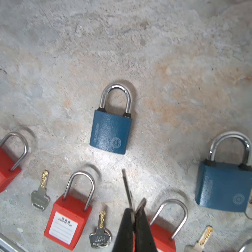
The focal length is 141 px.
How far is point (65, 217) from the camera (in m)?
0.153
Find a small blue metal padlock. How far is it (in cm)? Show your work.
Location: (110, 133)
Opposite edges: (94, 114), (131, 121)
Size in the image = √((131 - 94)² + (121 - 114)²) = 38 px
Real size ≈ 3.7 cm
Distance from the camera = focal length · real size / size in the image = 141 · 3.7 / 38 = 13.7 cm
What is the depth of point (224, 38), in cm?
12.1
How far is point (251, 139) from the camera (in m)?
0.133
